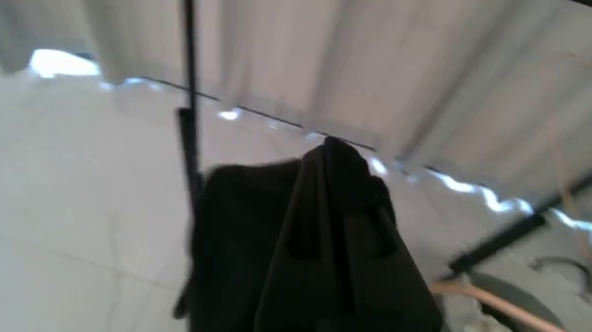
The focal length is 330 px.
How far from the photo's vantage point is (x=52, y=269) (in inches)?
42.35

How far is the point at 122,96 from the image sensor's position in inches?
60.84

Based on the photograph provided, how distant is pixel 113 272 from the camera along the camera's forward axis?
1108 millimetres

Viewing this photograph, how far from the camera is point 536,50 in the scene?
3.529 feet

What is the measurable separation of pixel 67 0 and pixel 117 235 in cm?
99.3

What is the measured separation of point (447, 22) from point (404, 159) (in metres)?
0.68

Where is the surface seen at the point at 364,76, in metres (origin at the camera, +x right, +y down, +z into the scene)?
(0.290, -0.376, 1.380)

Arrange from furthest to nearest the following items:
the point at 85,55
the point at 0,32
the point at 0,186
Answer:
1. the point at 85,55
2. the point at 0,32
3. the point at 0,186

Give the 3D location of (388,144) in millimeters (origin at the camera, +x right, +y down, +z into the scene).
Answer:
(436, -100, 1553)

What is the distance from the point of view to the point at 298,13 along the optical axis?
1.22 m

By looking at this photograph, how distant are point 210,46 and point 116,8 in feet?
1.29

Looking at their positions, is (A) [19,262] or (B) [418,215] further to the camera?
(B) [418,215]

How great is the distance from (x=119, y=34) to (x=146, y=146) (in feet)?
1.65

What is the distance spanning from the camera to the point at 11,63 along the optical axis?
1.49 meters

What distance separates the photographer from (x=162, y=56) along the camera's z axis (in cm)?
154.0

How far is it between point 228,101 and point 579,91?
1.40m

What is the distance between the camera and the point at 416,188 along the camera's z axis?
5.256 feet

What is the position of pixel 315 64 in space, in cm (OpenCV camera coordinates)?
(8.3, -42.0, 135.8)

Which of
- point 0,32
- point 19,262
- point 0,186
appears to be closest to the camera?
point 19,262

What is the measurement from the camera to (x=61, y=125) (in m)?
1.39

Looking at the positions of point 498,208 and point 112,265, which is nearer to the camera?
point 112,265

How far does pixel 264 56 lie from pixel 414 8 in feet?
2.06

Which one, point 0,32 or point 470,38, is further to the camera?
point 0,32
